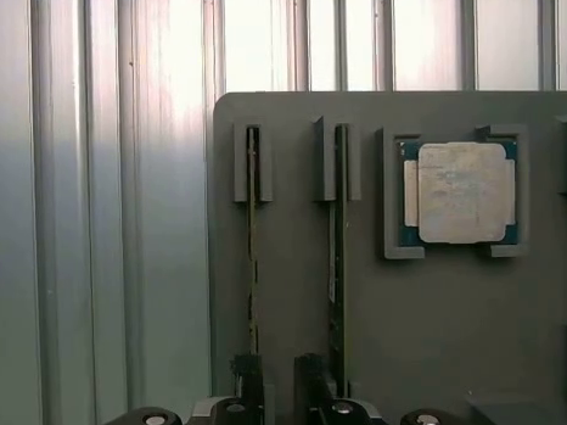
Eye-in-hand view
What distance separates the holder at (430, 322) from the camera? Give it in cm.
22.5 cm
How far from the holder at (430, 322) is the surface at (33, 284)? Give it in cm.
18.3 cm
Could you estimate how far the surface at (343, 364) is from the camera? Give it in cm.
20.1 cm
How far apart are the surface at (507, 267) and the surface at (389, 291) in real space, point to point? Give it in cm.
5.6 cm
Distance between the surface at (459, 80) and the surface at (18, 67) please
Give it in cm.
20.6 cm
